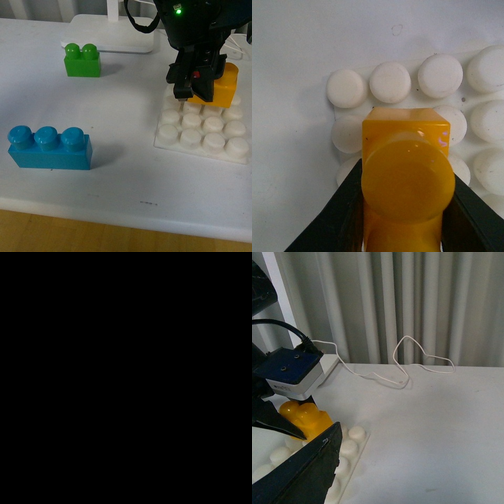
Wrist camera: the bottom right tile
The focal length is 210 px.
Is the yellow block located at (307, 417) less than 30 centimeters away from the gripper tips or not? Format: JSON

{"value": true}

